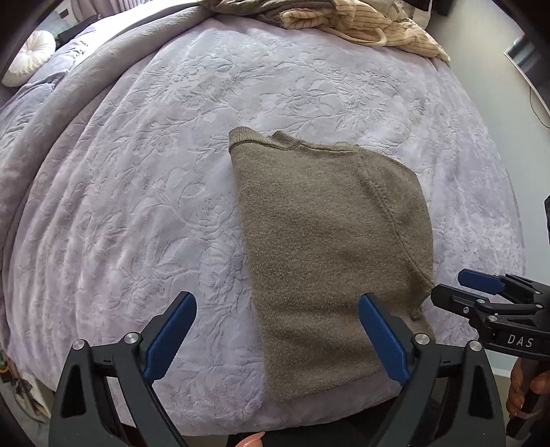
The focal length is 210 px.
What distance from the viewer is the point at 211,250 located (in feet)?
0.77

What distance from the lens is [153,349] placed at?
61 millimetres

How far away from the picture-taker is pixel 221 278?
22.6 centimetres

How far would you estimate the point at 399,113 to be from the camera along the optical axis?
31.3cm

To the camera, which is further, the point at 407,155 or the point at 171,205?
the point at 407,155

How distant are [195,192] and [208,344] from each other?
18.0cm

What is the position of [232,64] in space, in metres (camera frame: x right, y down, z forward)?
(-0.081, -0.314, 0.292)

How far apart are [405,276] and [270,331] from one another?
0.16m

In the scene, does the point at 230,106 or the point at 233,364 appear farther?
the point at 230,106

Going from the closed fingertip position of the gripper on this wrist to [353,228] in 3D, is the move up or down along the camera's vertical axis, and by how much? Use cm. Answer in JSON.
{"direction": "up", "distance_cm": 4.1}

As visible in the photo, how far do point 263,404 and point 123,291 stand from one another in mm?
215

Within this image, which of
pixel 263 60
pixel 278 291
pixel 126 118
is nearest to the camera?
pixel 278 291

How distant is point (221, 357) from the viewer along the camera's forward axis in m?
0.20

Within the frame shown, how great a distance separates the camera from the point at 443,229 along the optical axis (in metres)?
0.26

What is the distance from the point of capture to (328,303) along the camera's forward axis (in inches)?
7.35

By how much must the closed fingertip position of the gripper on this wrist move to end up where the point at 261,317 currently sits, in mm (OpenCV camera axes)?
(-13, 41, 54)

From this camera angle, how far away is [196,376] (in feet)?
0.63

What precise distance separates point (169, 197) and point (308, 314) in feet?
0.69

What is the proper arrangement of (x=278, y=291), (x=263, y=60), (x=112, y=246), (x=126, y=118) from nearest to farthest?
(x=278, y=291), (x=112, y=246), (x=126, y=118), (x=263, y=60)

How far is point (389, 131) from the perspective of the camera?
30.0 centimetres

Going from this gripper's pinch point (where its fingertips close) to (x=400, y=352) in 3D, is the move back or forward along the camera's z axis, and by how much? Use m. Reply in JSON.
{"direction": "back", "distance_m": 0.069}

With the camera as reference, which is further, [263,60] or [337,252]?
[263,60]

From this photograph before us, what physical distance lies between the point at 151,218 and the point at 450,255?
43.1 centimetres

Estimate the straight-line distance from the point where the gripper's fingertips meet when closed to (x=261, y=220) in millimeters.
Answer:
83

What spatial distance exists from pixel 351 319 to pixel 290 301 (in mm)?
68

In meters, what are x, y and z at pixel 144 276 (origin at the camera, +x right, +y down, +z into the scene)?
(-0.156, 0.050, 0.214)

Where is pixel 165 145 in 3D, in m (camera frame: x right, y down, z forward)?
(-0.158, -0.127, 0.254)
